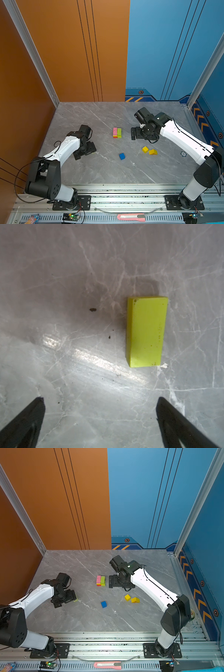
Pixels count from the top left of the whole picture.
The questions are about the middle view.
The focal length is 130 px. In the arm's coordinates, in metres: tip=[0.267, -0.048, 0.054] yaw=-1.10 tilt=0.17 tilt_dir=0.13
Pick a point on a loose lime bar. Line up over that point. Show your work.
Loose lime bar: at (146, 331)
Going straight down, the gripper lands at: (96, 369)
Offset right in the picture: about 0.044 m
Offset up in the picture: about 0.044 m
Picture right, in the arm's axes = (cos(yaw), sin(yaw)) = (cos(-1.10), sin(-1.10)) = (0.454, -0.891)
Picture up, in the arm's axes = (-sin(yaw), cos(yaw)) = (0.891, 0.454)
Move = offset right * picture right + offset up * picture up = 0.044 * (0.454, -0.891) + 0.044 * (0.891, 0.454) = (0.059, -0.019) m
Goal = tip + move = (0.267, -0.048) + (0.059, -0.019) = (0.326, -0.067) m
Length of the move = sqrt(0.059^2 + (-0.019)^2) = 0.062 m
Already lined up (within 0.02 m)? 0.062 >= 0.02, so no
